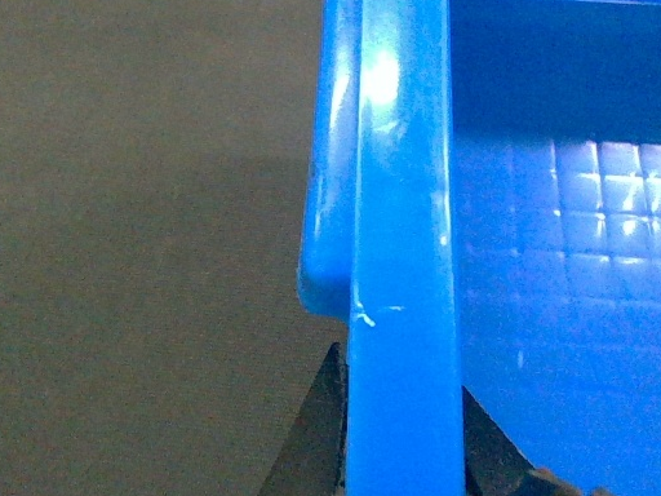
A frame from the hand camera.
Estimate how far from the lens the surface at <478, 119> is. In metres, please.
0.273 m
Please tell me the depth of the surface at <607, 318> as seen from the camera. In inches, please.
9.3 in
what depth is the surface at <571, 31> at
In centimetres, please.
26.6 cm
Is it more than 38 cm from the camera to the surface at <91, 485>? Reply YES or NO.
NO
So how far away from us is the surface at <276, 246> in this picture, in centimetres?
36.6 cm
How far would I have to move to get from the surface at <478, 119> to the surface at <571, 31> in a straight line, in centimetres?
6.4 cm
